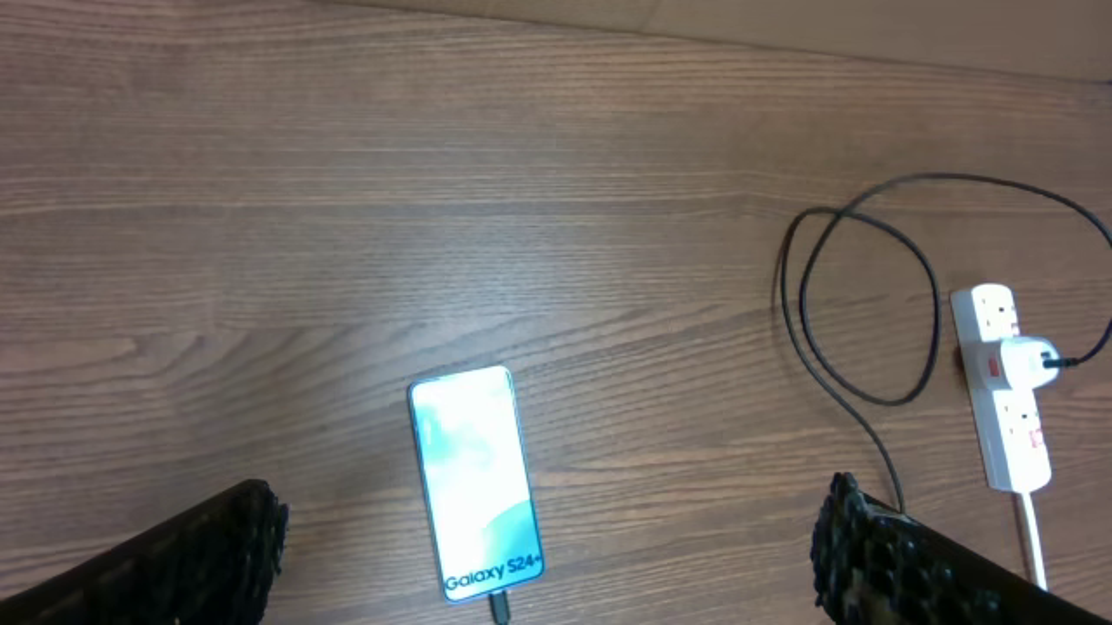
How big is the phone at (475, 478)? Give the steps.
True span ≈ 15.8 cm
Endpoints: (457, 373), (495, 590)
Apparent span = √((495 - 457)² + (590 - 373)²) = 220 px
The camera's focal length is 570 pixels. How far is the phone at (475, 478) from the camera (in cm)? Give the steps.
Depth = focal length · true span / apparent span = 570 · 15.8 / 220 = 40.9 cm
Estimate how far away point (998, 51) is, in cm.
62.2
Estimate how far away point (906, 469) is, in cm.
54.0
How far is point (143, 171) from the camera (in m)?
0.383
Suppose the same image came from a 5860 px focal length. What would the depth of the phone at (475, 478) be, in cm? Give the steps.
Depth = focal length · true span / apparent span = 5860 · 15.8 / 220 = 420.9 cm
